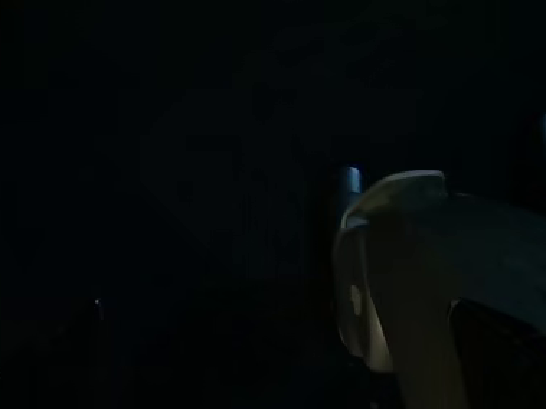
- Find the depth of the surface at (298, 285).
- Approximately 650 mm.
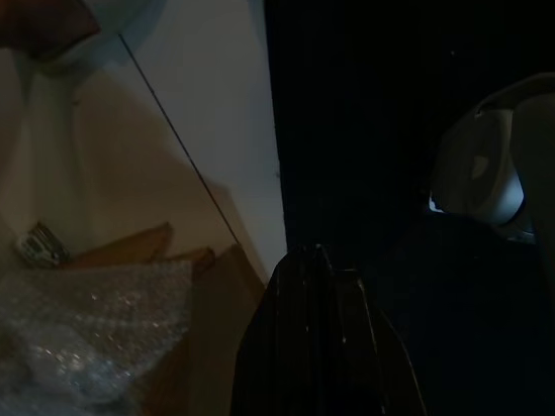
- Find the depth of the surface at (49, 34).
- Approximately 567 mm.
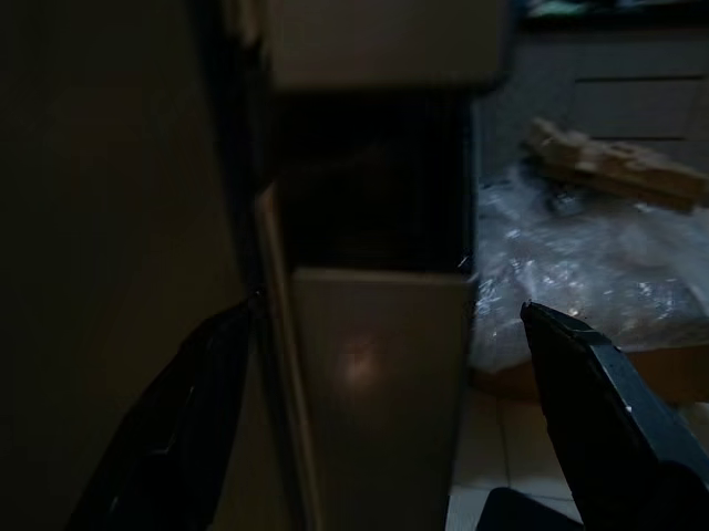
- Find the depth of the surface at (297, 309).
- Approximately 104 mm.
